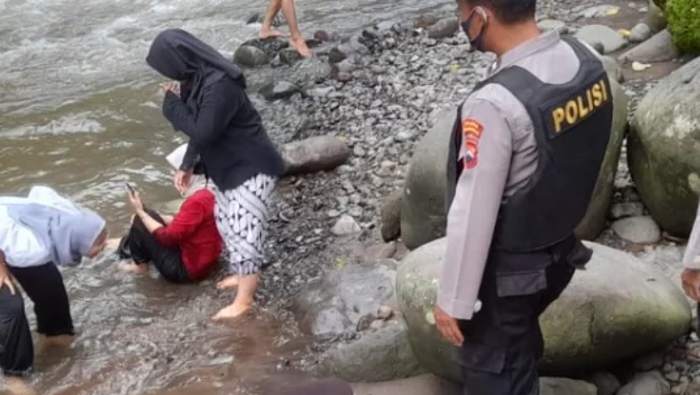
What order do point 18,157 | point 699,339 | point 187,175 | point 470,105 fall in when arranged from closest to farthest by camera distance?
point 470,105, point 699,339, point 187,175, point 18,157

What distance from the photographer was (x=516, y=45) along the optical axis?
369 cm

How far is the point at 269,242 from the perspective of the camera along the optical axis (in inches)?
296

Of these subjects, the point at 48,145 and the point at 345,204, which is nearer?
the point at 345,204

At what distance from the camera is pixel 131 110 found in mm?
10112

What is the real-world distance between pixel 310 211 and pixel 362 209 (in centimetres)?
43

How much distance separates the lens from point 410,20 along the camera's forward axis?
11.1 m

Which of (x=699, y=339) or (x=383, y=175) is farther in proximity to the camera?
(x=383, y=175)

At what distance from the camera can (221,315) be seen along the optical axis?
675 cm

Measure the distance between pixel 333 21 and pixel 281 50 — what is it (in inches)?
50.9

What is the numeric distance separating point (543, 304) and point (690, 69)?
102 inches

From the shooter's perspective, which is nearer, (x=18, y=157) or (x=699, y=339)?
(x=699, y=339)

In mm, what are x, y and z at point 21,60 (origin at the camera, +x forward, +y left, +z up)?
(11759, 3714, 1532)

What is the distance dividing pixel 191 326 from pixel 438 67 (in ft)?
12.7

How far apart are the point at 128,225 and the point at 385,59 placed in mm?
3239

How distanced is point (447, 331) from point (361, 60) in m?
6.61

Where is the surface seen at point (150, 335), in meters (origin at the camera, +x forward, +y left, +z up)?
(6.68, 1.30, -0.90)

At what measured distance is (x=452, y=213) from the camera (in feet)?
12.0

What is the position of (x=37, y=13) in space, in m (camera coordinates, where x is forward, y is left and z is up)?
(13.33, 3.99, 2.33)

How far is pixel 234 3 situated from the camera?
13.0 metres

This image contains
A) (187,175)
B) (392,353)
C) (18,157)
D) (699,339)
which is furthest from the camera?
(18,157)

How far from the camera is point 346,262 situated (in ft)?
23.1

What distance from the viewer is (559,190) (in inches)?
145
